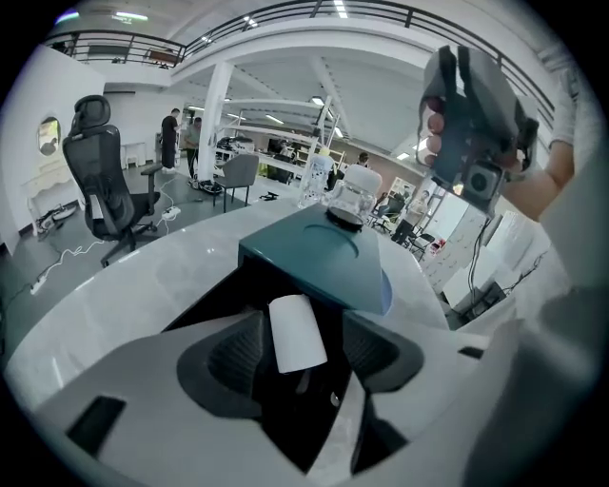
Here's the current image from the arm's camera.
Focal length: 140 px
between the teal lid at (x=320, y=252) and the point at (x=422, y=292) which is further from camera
the point at (x=422, y=292)

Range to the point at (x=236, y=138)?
197cm

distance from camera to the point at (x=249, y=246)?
13cm

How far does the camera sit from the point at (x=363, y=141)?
457cm

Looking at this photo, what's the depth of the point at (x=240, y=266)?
14cm

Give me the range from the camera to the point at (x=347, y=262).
16cm

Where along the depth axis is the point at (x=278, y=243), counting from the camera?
15cm

